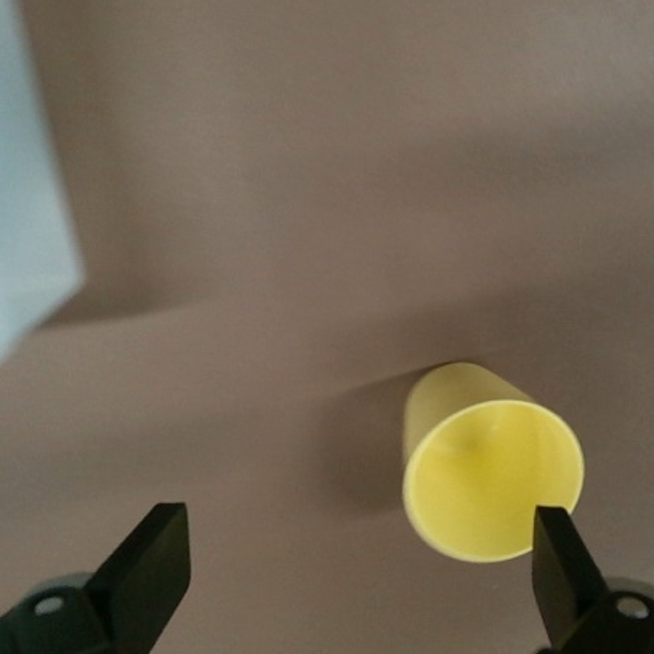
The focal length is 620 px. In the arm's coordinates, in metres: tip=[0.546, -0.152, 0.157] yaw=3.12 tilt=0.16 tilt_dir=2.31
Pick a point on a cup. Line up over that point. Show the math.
Cup: pixel (488, 456)
Going straight down, the gripper lands at: (345, 368)
Offset right in the image ≈ 0.072 m
Offset up in the image ≈ -0.046 m
Image right, in the arm's axes = (cos(yaw), sin(yaw)) = (cos(3.12), sin(3.12)) = (-1.000, 0.022)
Image up, in the arm's axes = (-sin(yaw), cos(yaw)) = (-0.022, -1.000)
Move = offset right × image right + offset up × image up = 0.072 × (-1.000, 0.022) + (-0.046) × (-0.022, -1.000) = (-0.071, 0.048) m
New position = tip + move = (0.546, -0.152) + (-0.071, 0.048) = (0.475, -0.104) m
Length of the move = √((-0.071)² + 0.048²) = 0.086 m
Lined up already (within 0.02 m)? 0.086 ≥ 0.02, so no
